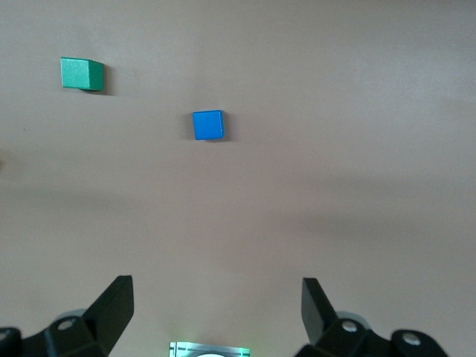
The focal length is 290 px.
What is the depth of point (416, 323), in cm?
66.7
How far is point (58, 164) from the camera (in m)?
0.577
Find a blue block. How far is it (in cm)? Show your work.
Location: (207, 122)
Endpoints: (207, 110), (209, 139)
Size in pixels = sqrt((209 - 207)**2 + (139 - 110)**2) = 29 px
Real size ~ 4.9 cm
Distance from the camera = focal length * real size / size in pixels = 290 * 4.9 / 29 = 49.0 cm
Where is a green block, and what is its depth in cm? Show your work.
Location: (82, 74)
Endpoints: (80, 88), (82, 59)
Size in pixels = sqrt((82 - 80)**2 + (88 - 59)**2) = 29 px
Real size ~ 4.9 cm
Distance from the camera = focal length * real size / size in pixels = 290 * 4.9 / 29 = 49.0 cm
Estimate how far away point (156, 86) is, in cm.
53.8
